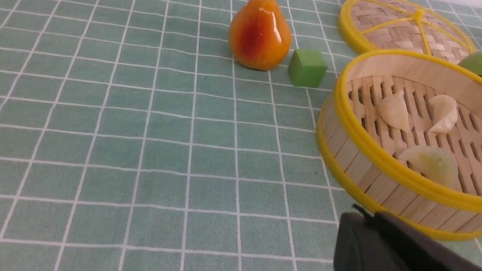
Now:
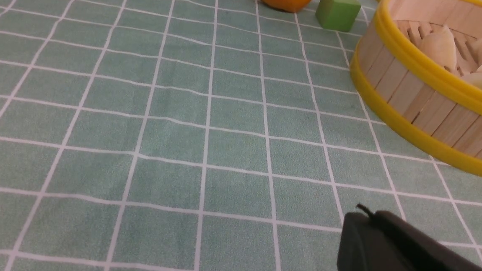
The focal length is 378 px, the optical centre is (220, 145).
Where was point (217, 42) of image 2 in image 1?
[196, 114]
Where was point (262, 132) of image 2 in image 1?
[234, 210]
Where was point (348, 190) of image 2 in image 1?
[306, 264]
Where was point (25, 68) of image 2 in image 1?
[26, 163]
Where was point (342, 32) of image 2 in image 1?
[311, 88]
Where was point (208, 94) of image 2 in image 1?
[187, 173]
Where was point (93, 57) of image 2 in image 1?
[85, 144]
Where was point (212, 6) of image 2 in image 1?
[192, 71]
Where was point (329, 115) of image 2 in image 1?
[294, 185]
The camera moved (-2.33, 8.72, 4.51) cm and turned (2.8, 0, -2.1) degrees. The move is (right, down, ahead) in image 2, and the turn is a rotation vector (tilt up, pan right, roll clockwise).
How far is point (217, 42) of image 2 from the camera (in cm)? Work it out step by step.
Same point in image 1: (196, 114)
Lens distortion: small
With the camera's turn undone = (196, 114) rotated by (-2.8, 0, 2.1) degrees = (197, 132)
Parallax in y = 132 - 42 = 90 px
Pixels from centre = 132 - 145 = -13 px
Depth = (focal length * move down - pixels from centre * move ahead) / parallax = (378 * 8.72 - (-13) * 4.51) / 90 = (3296.16 - (-58.63)) / 90 = 3354.79 / 90 = 37.3 cm
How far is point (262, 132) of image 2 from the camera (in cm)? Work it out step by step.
Same point in image 1: (234, 210)
Lens distortion: small
With the camera's turn undone = (234, 210) rotated by (-2.8, 0, 2.1) degrees = (231, 230)
Parallax in y = 230 - 132 = 98 px
Pixels from centre = 230 - 145 = 85 px
Depth = (focal length * move down - pixels from centre * move ahead) / parallax = (378 * 8.72 - 85 * 4.51) / 98 = (3296.16 - 383.35) / 98 = 2912.81 / 98 = 29.7 cm
